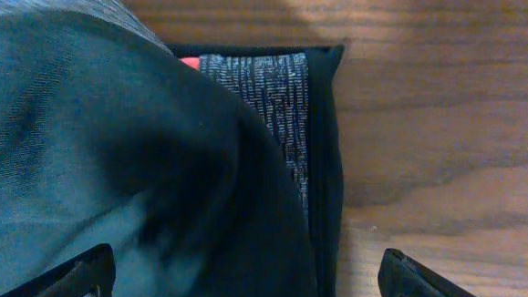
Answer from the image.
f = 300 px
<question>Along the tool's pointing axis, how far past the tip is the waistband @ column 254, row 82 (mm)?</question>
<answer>~33 millimeters</answer>
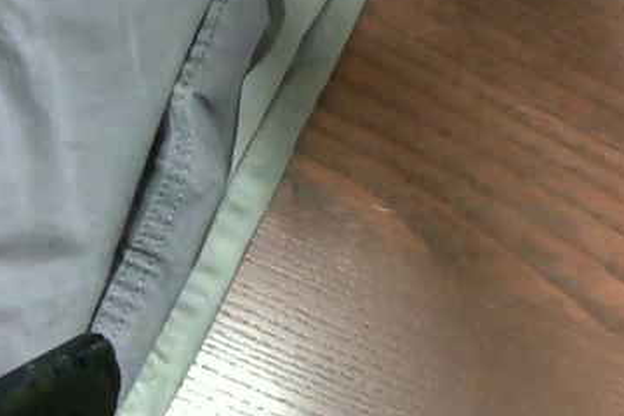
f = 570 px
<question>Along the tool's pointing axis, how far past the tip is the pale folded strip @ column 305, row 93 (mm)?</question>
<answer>~135 millimeters</answer>
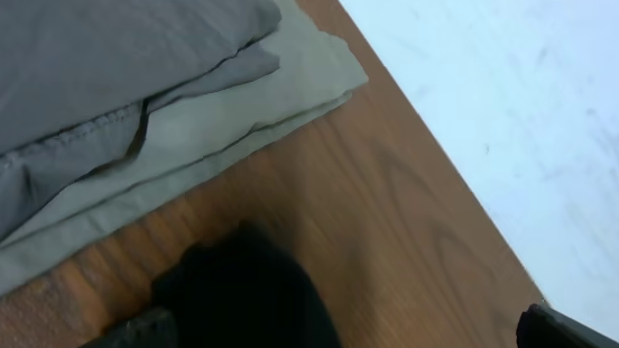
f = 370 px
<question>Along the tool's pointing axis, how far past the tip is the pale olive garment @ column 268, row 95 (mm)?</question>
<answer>~184 millimeters</answer>
